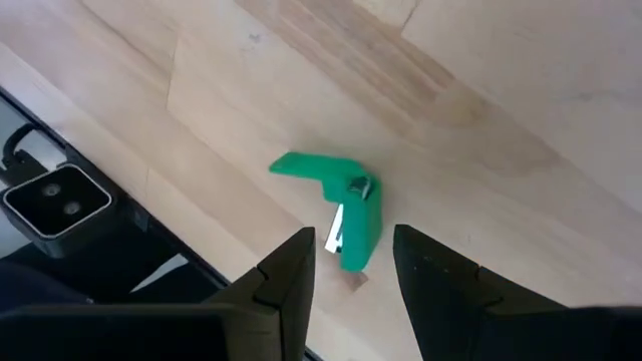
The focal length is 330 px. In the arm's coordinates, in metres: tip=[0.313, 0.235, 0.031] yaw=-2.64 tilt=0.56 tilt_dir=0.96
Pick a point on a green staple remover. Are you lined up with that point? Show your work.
Green staple remover: at (351, 186)
Where the gripper would land: (369, 214)
Error right in the picture: about -0.009 m
Error up in the picture: about 0.009 m
Picture right, in the arm's axes = (cos(yaw), sin(yaw)) = (cos(-2.64), sin(-2.64)) = (-0.877, -0.481)
Picture up, in the arm's axes = (-sin(yaw), cos(yaw)) = (0.481, -0.877)
Move = error right * picture right + error up * picture up = -0.009 * (-0.877, -0.481) + 0.009 * (0.481, -0.877) = (0.012, -0.004) m
Goal = tip + move = (0.313, 0.235) + (0.012, -0.004) = (0.325, 0.231) m
Distance to move = sqrt(0.012^2 + (-0.004)^2) = 0.013 m
Lined up (within 0.02 m)? 0.013 < 0.02, so yes
